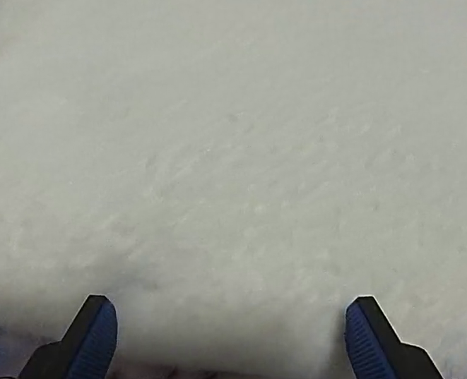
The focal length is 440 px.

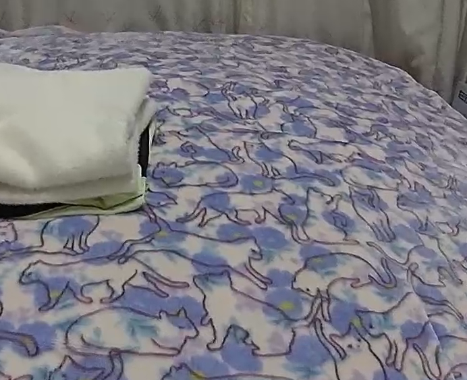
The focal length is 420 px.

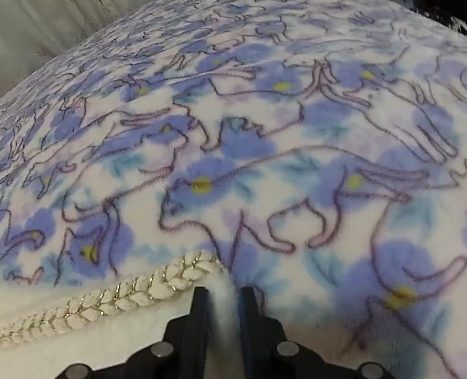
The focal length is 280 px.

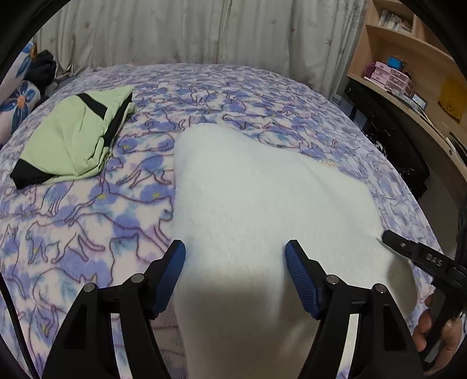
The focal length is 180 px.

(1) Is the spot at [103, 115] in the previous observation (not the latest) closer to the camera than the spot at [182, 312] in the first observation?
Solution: no
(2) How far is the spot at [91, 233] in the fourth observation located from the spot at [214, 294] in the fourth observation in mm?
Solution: 177
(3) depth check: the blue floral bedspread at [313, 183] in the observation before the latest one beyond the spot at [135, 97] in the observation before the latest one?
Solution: no
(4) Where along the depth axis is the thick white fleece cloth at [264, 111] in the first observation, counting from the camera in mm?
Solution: 153
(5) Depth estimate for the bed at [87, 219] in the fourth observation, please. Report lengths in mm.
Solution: 179
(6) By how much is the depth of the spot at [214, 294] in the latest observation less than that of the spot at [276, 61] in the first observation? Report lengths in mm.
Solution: 68
